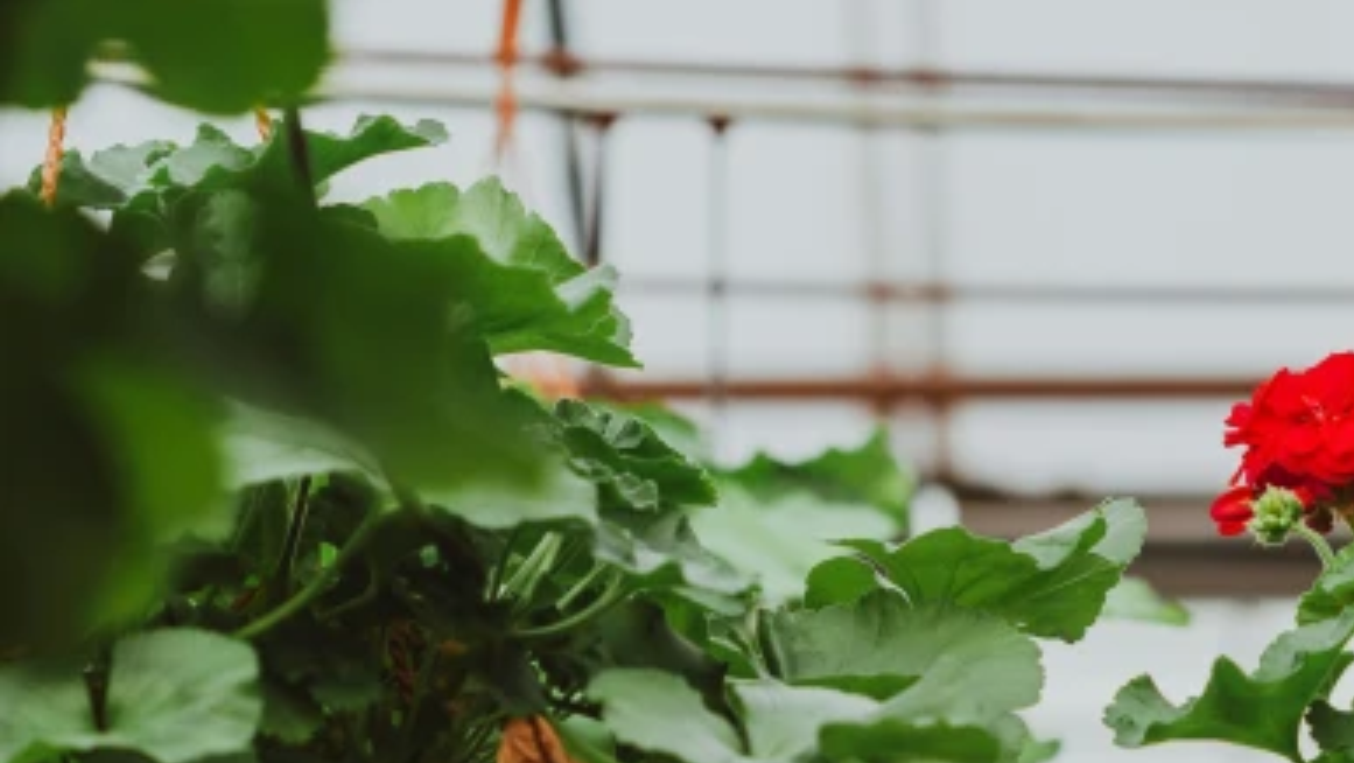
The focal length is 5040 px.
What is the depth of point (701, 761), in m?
1.84
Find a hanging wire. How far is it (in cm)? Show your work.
Location: (715, 271)
Endpoints: (715, 435), (718, 117)
Span in the image = √((718 − 715)² + (435 − 117)²) = 318 px
Actual span ≈ 18.2 cm
Distance = focal length × actual span / span in the image = 5040 × 18.2 / 318 = 288.5 cm
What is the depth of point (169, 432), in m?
1.29
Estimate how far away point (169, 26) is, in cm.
136.3
